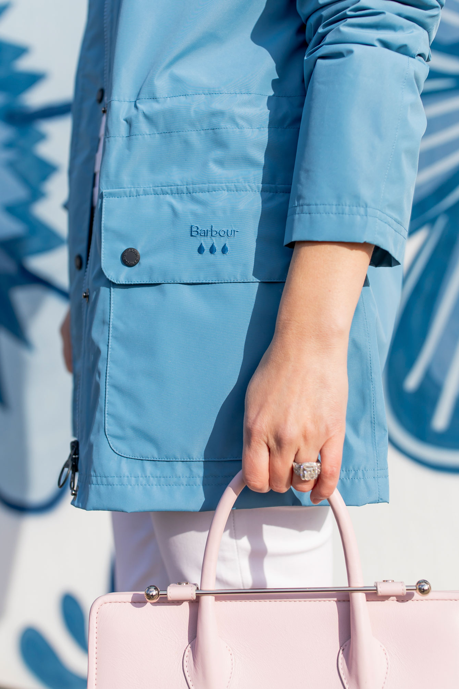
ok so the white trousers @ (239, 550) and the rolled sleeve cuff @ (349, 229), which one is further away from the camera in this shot white trousers
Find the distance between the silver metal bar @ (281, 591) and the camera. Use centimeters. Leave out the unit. 58.2
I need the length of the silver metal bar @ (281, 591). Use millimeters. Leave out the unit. 213
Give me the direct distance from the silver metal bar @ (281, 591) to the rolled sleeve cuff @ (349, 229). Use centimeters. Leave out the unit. 30.6
